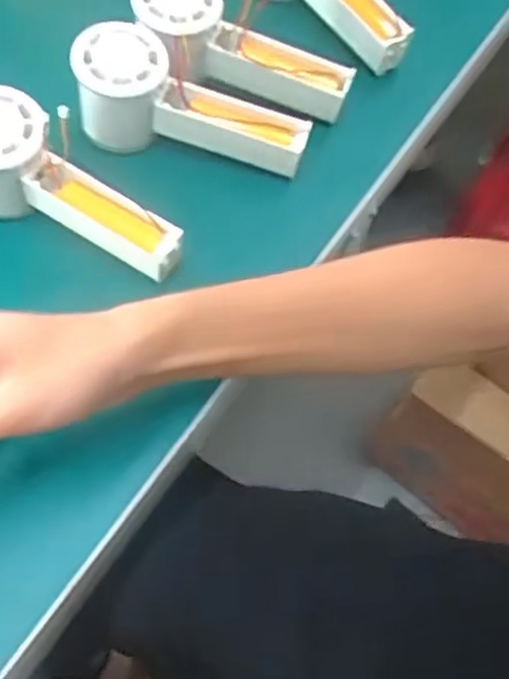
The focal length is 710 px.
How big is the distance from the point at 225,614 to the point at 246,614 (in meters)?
0.01

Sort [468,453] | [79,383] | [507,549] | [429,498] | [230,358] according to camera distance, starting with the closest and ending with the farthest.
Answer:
[79,383] → [230,358] → [507,549] → [468,453] → [429,498]

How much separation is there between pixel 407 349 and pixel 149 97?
0.720 ft

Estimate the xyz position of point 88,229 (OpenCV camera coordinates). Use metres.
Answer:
(-0.101, -0.066, 0.426)

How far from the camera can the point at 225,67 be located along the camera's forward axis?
484 millimetres

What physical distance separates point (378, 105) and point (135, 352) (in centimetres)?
27.6

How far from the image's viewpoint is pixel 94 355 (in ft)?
1.04

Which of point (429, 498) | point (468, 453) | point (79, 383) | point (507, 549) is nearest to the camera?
point (79, 383)

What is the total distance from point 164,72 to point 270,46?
0.08 meters

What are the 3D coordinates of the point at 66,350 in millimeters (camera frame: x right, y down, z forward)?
(-85, 5, 314)

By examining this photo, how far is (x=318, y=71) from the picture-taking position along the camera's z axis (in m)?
0.48

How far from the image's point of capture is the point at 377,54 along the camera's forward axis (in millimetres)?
504

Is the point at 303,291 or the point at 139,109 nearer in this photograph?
the point at 303,291

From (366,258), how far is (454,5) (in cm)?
42.1

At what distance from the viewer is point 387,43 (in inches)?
19.69

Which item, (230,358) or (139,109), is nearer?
(230,358)

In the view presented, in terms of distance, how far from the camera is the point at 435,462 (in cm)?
94.0

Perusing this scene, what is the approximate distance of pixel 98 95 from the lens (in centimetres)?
43.2

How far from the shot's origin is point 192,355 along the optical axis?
0.34 m

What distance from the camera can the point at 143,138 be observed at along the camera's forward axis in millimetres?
471

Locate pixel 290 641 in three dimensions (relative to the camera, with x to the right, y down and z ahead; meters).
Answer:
(0.022, 0.187, 0.432)

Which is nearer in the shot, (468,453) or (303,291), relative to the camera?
(303,291)

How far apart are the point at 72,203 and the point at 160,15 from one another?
138 millimetres
